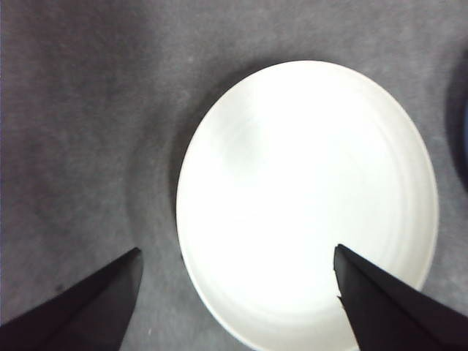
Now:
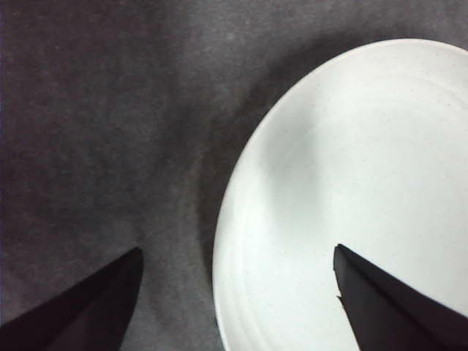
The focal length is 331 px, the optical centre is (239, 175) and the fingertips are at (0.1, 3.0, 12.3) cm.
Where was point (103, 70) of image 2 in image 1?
[104, 80]
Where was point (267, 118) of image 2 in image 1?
[212, 110]
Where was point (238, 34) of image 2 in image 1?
[195, 58]
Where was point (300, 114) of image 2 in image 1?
[238, 111]
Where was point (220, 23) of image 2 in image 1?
[183, 50]
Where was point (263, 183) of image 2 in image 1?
[214, 157]
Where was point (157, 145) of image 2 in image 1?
[140, 130]
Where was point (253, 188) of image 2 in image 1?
[206, 158]
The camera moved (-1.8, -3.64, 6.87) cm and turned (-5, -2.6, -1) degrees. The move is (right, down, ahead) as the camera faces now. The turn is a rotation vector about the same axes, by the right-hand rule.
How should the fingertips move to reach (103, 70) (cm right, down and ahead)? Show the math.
Same point in image 1: (104, 80)
Lens distortion: small
With the camera's turn undone = (104, 80) rotated by (5, 2.6, 1) degrees = (119, 48)
Disparity in y = 48 - 70 = -22 px
Pixels from centre = 48 - 175 = -127 px
Depth = (focal length × move down - pixels from centre × move ahead) / disparity = (331 × (-3.64) - (-127) × 6.87) / (-22) = (-1204.84 - (-872.49)) / (-22) = -332.35 / (-22) = 15.1 cm
Right of the camera = (x - centre x) × depth / focal length = (103 - 239) × 15.1 / 331 = -6.2 cm
Down from the camera = (y - centre y) × depth / focal length = (70 - 175) × 15.1 / 331 = -4.8 cm
Offset = (right, down, depth) - fingertips = (-6.2, -4.8, 15.1) - (0.1, 3.0, 12.3) = (-6.3, -7.8, 2.8) cm
Would the fingertips close on that exact spot? no
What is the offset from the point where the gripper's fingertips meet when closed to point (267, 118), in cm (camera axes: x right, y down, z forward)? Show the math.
Same point in image 1: (212, 110)
Lens distortion: small
With the camera's turn undone = (212, 110) rotated by (5, 2.6, 1) degrees = (228, 79)
Disparity in x = 228 - 267 = -39 px
Pixels from centre = 228 - 239 = -11 px
Depth = (focal length × move right - pixels from centre × move ahead) / disparity = (331 × (-1.8) - (-11) × 6.87) / (-39) = (-595.8 - (-75.57)) / (-39) = -520.23 / (-39) = 13.3 cm
Right of the camera = (x - centre x) × depth / focal length = (267 - 239) × 13.3 / 331 = 1.1 cm
Down from the camera = (y - centre y) × depth / focal length = (118 - 175) × 13.3 / 331 = -2.3 cm
Offset = (right, down, depth) - fingertips = (1.1, -2.3, 13.3) - (0.1, 3.0, 12.3) = (1.0, -5.3, 1.0) cm
Would the fingertips close on that exact spot? no
